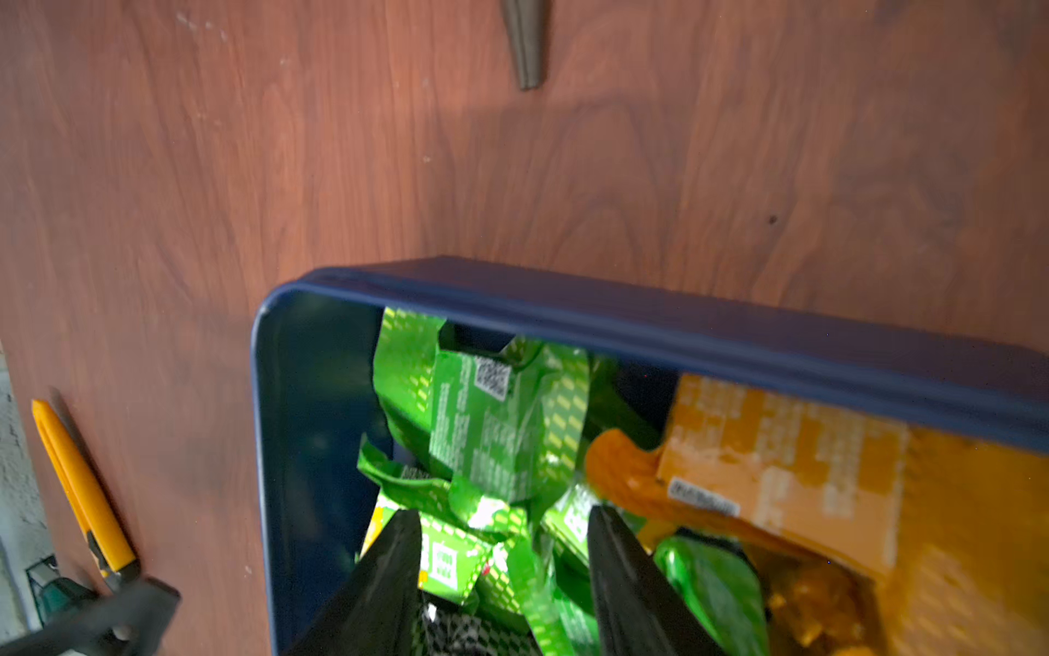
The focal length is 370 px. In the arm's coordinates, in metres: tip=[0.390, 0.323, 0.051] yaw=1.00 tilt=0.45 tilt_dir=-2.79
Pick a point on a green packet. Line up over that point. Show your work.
Green packet: pixel (737, 613)
Where the gripper would land: (524, 514)
Offset right in the image ≈ 0.049 m
Offset up in the image ≈ 0.004 m
Image right, in the arm's axes = (cos(yaw), sin(yaw)) = (cos(1.00), sin(1.00)) = (0.540, 0.841)
Image up, in the arm's axes = (-sin(yaw), cos(yaw)) = (-0.841, 0.540)
Move = offset right · image right + offset up · image up = 0.049 · (0.540, 0.841) + 0.004 · (-0.841, 0.540) = (0.023, 0.043) m
Target = tip + move = (0.390, 0.323) + (0.023, 0.043) = (0.413, 0.366) m
Length of the move = √(0.023² + 0.043²) = 0.049 m
Lined up to begin with (within 0.02 m)? 0.049 ≥ 0.02, so no
